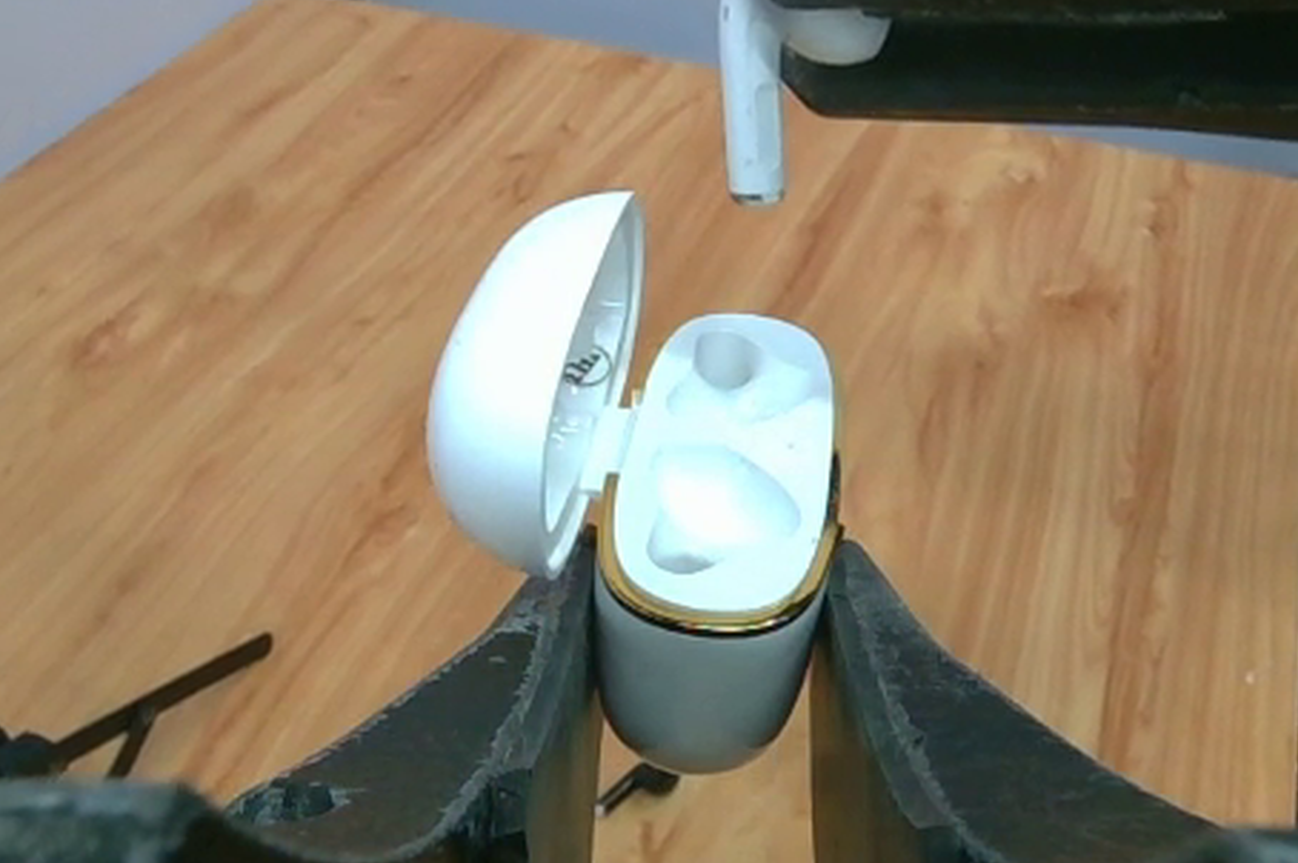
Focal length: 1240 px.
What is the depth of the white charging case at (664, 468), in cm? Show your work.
True span ≈ 4.9 cm
Edge pixels: (499, 252), (808, 656)
Span in pixels = √((808 - 499)² + (656 - 252)²) = 509 px
Distance = focal length × true span / span in pixels = 1240 × 4.9 / 509 = 11.9 cm
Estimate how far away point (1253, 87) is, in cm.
12.7
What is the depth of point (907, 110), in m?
0.139
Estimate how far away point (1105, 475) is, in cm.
54.0
